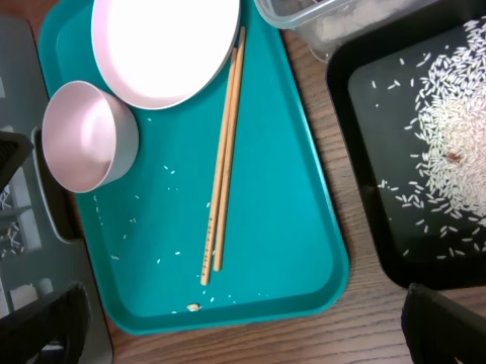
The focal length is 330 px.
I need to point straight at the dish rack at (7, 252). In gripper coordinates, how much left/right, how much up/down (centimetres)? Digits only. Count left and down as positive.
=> +25.9, +14.7
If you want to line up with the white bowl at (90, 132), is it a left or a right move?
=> left
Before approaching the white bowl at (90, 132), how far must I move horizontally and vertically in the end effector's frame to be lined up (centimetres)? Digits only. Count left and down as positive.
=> +18.8, +4.1
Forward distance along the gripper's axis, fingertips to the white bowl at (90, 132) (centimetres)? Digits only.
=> 31.0
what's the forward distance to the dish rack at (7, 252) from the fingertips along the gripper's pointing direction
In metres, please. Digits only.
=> 0.216
